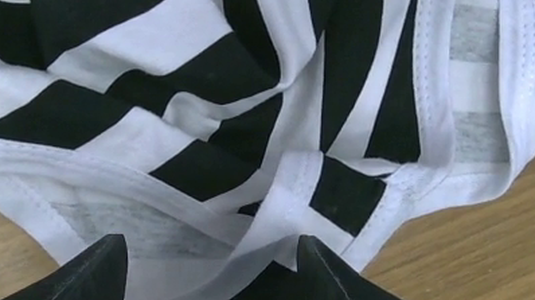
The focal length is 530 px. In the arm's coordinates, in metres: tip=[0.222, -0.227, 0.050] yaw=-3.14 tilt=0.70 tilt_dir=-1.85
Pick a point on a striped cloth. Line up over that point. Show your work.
Striped cloth: pixel (213, 57)
Spot straight below the gripper: (196, 223)
Gap right in the picture ≈ 0.002 m
Gap up in the picture ≈ 0.053 m
Picture right, in the arm's axes = (cos(yaw), sin(yaw)) = (cos(-3.14), sin(-3.14)) = (-1.000, -0.002)
Picture up, in the arm's axes = (-sin(yaw), cos(yaw)) = (0.002, -1.000)
Move = gap right × picture right + gap up × picture up = 0.002 × (-1.000, -0.002) + 0.053 × (0.002, -1.000) = (-0.002, -0.053) m
Goal = tip + move = (0.222, -0.227) + (-0.002, -0.053) = (0.220, -0.280) m
Length of the move = √((-0.002)² + (-0.053)²) = 0.053 m
Lined up to begin with (within 0.02 m)? 0.053 ≥ 0.02, so no
